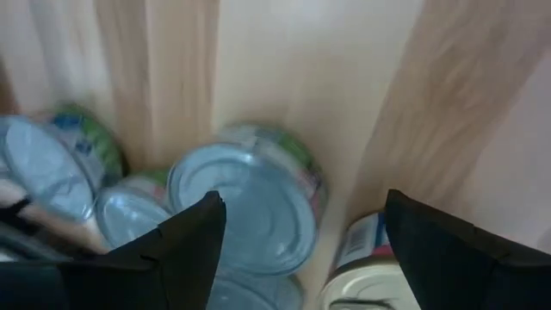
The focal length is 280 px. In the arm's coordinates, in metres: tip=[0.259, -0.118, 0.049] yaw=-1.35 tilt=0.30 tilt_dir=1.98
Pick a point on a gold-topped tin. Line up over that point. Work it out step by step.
Gold-topped tin: at (369, 284)
Where the gripper would land: (324, 157)
Offset right in the picture ≈ 0.030 m
Offset up in the picture ≈ -0.046 m
Picture right, in the arm's axes = (cos(yaw), sin(yaw)) = (cos(-1.35), sin(-1.35)) = (0.219, -0.976)
Picture up, in the arm's axes = (-sin(yaw), cos(yaw)) = (0.976, 0.219)
Move = offset right * picture right + offset up * picture up = 0.030 * (0.219, -0.976) + (-0.046) * (0.976, 0.219) = (-0.038, -0.039) m
Goal = tip + move = (0.259, -0.118) + (-0.038, -0.039) = (0.221, -0.157) m
Distance to move = sqrt((-0.038)^2 + (-0.039)^2) = 0.054 m
Lined up to begin with (within 0.02 m)? 0.054 >= 0.02, so no
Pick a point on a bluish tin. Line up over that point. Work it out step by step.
Bluish tin: at (245, 211)
Where the gripper would land: (324, 157)
Offset right in the picture ≈ -0.036 m
Offset up in the picture ≈ -0.024 m
Picture right, in the arm's axes = (cos(yaw), sin(yaw)) = (cos(-1.35), sin(-1.35)) = (0.219, -0.976)
Picture up, in the arm's axes = (-sin(yaw), cos(yaw)) = (0.976, 0.219)
Move = offset right * picture right + offset up * picture up = -0.036 * (0.219, -0.976) + (-0.024) * (0.976, 0.219) = (-0.031, 0.030) m
Goal = tip + move = (0.259, -0.118) + (-0.031, 0.030) = (0.228, -0.088) m
Distance to move = sqrt((-0.031)^2 + 0.030^2) = 0.043 m
Lined up to begin with (within 0.02 m)? 0.043 >= 0.02, so no
